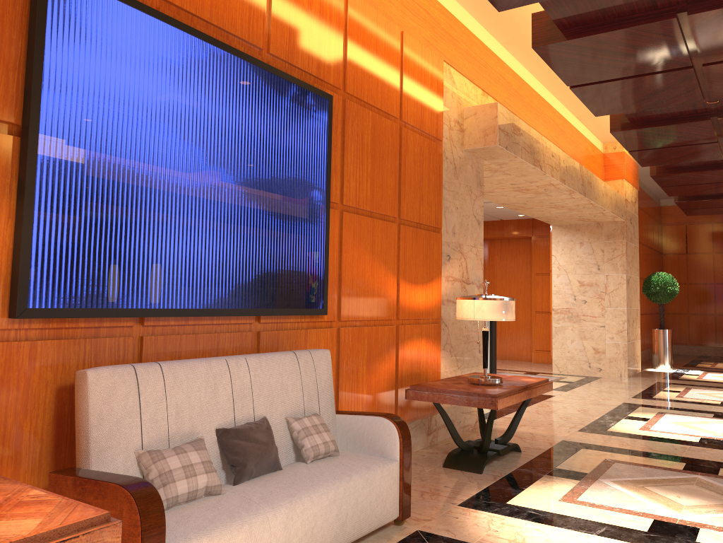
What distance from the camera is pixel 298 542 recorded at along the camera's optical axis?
2651 mm

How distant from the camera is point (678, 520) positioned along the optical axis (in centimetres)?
362

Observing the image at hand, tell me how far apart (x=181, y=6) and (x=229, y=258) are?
51.4 inches

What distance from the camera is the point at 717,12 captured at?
172 inches

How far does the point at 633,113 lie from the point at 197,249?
223 inches

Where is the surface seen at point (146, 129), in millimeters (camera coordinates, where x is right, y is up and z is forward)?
(-1001, 546, 2914)

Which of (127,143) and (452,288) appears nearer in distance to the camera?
(127,143)

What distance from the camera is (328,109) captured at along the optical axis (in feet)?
13.5

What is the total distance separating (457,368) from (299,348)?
2.45 metres

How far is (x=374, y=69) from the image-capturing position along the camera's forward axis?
4732 millimetres

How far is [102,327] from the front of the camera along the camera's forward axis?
9.09ft

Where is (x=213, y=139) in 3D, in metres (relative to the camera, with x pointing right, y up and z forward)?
(-0.77, 0.56, 3.26)

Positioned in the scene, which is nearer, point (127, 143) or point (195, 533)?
point (195, 533)

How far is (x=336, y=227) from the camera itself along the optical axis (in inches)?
167

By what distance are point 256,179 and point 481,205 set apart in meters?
3.50

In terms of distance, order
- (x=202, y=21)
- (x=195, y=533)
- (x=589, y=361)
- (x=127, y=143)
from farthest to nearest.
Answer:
(x=589, y=361), (x=202, y=21), (x=127, y=143), (x=195, y=533)

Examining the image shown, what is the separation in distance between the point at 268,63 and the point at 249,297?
140 cm

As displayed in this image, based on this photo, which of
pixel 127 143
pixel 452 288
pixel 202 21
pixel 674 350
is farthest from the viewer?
pixel 674 350

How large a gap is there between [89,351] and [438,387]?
2.64m

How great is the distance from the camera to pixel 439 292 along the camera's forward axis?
5.54 metres

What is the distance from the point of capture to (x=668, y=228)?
17.0 metres

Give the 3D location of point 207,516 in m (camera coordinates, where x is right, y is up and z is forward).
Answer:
(-0.59, -1.03, 2.40)

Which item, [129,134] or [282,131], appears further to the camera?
[282,131]
